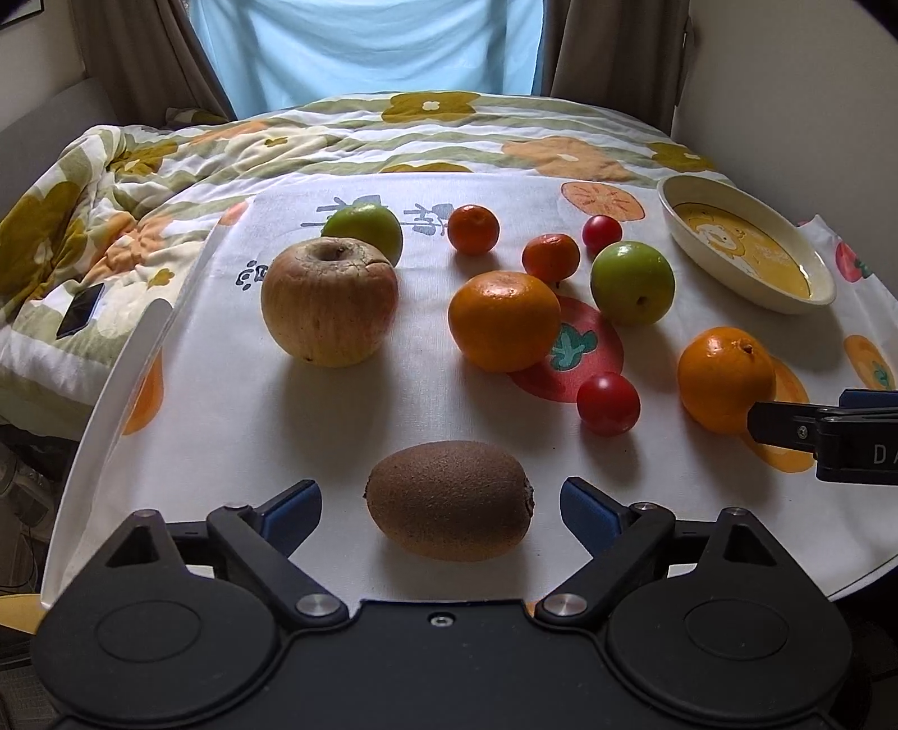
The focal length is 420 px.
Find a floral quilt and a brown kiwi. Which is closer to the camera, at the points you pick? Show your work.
Floral quilt: pixel (129, 204), depth: about 71.4 cm
Brown kiwi: pixel (450, 500), depth: about 14.5 cm
Compare the depths: 14.5 < 71.4
Answer: brown kiwi
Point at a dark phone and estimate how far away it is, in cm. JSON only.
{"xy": [88, 302], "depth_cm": 55.1}
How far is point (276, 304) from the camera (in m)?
0.184
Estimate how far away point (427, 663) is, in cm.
5.0
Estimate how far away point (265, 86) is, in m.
1.186
